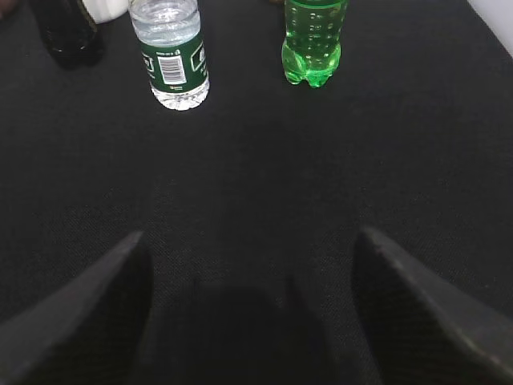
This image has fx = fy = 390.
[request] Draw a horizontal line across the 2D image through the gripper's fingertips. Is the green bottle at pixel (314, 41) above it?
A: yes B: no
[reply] A
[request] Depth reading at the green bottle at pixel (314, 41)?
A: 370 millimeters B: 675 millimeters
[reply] A
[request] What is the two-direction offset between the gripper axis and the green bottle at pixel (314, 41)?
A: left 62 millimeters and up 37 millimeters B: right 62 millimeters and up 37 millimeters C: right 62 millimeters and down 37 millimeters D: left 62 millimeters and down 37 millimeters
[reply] B
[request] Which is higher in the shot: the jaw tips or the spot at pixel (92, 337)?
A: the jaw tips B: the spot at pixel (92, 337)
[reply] A
